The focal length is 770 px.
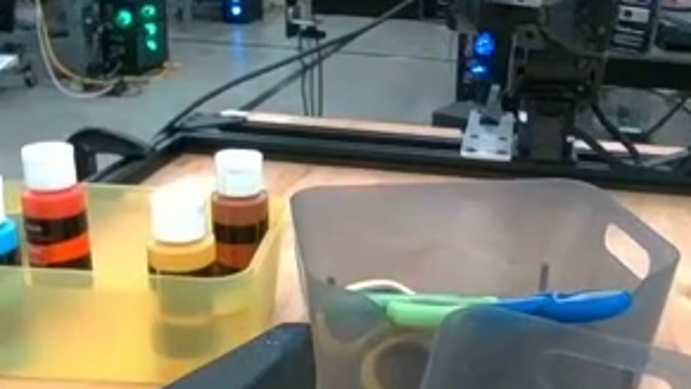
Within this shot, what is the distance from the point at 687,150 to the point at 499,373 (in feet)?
1.736

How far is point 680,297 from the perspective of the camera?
509mm

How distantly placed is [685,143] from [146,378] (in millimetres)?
709

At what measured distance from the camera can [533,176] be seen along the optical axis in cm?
74.0

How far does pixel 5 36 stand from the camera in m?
4.153

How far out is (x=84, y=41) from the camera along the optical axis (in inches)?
160.77

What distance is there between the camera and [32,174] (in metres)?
0.477

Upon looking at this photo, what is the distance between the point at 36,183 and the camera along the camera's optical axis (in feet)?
1.567

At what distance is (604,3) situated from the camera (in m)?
0.520

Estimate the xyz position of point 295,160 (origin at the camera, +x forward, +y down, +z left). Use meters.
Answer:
(0.796, -0.034, 0.046)

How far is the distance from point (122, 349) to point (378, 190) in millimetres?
170

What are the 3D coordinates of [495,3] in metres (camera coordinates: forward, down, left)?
(0.568, -0.143, -0.113)

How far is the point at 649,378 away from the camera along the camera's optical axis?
29.7cm

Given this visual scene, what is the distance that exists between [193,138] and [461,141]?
0.277 m

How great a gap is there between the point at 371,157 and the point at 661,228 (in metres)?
0.292

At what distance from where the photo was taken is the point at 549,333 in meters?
0.298

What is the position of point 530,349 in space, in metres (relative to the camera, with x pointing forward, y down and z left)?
(0.308, 0.064, -0.077)
